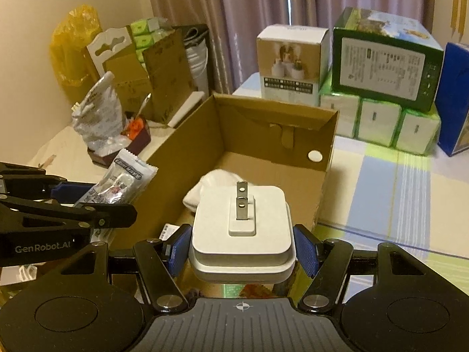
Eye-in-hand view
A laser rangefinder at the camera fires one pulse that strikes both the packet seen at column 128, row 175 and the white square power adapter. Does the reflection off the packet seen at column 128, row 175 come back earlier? no
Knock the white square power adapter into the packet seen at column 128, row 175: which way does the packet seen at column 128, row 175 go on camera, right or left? left
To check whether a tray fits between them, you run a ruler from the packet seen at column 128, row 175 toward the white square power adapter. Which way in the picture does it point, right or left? right
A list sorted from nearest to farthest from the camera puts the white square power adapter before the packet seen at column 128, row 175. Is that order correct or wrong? correct
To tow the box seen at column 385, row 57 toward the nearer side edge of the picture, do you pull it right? yes
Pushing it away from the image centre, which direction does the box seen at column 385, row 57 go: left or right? right
